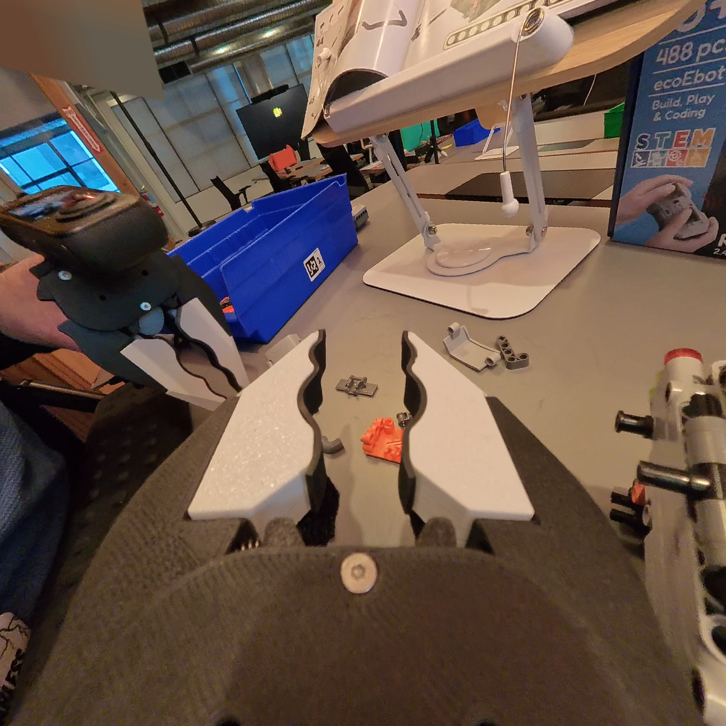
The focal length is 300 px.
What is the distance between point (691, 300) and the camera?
8.47 inches

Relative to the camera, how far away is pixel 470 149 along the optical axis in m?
2.10

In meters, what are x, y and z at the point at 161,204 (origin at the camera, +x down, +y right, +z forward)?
(-2.592, -3.296, 4.977)

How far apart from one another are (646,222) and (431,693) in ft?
1.19

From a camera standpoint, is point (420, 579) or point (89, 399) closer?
point (420, 579)

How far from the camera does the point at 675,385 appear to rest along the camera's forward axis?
0.269ft

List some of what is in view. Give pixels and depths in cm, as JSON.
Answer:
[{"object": "blue box", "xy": [675, 137], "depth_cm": 21.7}, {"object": "grey-white model", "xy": [687, 452], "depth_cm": 6.7}, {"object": "grey elbow", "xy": [333, 445], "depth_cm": 21.6}, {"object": "white book stand", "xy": [483, 271], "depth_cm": 32.4}, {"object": "grey track link", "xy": [356, 385], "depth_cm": 25.5}]

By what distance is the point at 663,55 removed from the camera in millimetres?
200

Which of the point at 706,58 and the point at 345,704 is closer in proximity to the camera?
the point at 345,704

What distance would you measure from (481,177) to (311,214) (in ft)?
1.20

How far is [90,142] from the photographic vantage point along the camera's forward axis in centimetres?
347.4

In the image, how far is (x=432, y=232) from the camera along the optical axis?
1.319ft

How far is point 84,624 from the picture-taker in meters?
0.05

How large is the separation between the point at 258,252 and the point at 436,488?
0.33 metres

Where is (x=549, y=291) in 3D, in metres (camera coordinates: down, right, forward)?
(-0.063, 0.163, 0.267)

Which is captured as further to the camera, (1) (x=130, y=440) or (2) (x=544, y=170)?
(2) (x=544, y=170)

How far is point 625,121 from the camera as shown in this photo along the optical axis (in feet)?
0.78

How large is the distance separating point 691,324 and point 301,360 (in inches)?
10.17
